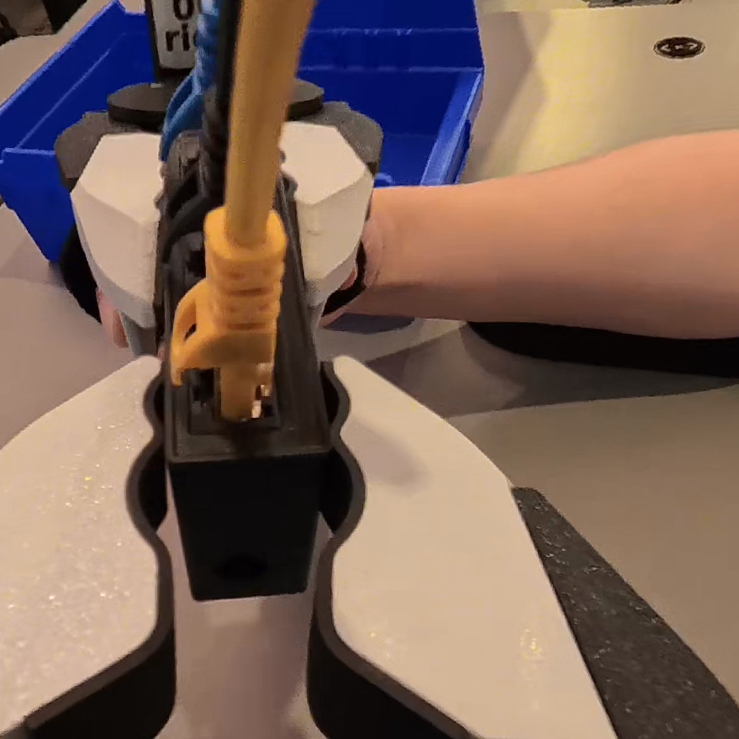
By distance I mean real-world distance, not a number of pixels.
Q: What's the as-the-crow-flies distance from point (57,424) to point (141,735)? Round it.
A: 5 cm.
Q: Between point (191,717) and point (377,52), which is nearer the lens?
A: Point (191,717).
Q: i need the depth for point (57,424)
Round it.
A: 10 cm.
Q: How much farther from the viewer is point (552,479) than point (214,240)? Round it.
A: 26 cm.
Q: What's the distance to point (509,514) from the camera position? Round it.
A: 9 cm.
